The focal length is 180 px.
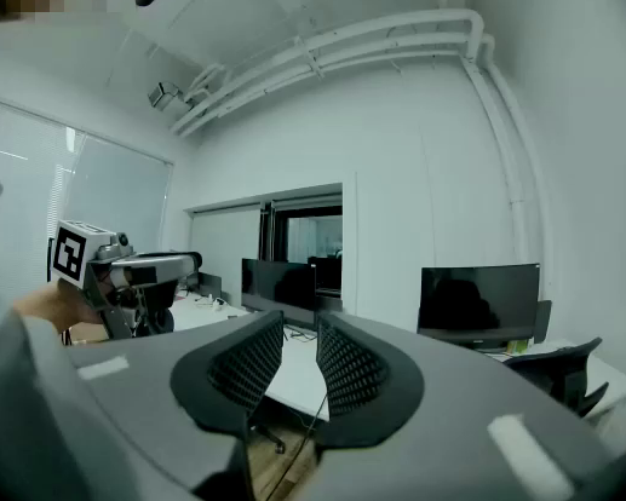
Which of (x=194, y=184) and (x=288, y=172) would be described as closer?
(x=288, y=172)

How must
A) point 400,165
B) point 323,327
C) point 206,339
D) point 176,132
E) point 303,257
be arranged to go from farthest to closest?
point 176,132 → point 303,257 → point 400,165 → point 323,327 → point 206,339

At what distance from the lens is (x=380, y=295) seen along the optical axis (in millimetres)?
1065

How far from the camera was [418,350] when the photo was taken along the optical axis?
68 millimetres

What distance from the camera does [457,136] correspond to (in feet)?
2.783

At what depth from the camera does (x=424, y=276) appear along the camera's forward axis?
789mm

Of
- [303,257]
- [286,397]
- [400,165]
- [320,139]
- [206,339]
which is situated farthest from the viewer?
[303,257]

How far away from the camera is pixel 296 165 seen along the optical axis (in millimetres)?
1315

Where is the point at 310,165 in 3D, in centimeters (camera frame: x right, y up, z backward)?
(-1.5, 63.0, -126.5)

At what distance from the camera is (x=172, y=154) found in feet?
5.661

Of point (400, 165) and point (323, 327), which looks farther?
point (400, 165)

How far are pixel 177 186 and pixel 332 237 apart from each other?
2004 mm

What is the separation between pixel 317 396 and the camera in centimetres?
60.3

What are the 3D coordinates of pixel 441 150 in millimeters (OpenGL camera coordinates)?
(802, 594, -902)

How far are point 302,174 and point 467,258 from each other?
3.984 ft

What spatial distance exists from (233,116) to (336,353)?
2.447m

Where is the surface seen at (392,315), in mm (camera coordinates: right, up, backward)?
(472, -391, -1032)

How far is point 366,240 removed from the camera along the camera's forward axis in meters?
1.104

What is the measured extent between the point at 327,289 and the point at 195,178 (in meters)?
2.024

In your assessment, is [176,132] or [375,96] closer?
[375,96]

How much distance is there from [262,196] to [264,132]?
2.079 ft

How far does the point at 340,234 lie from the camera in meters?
1.358

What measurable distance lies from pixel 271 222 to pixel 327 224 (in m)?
0.515
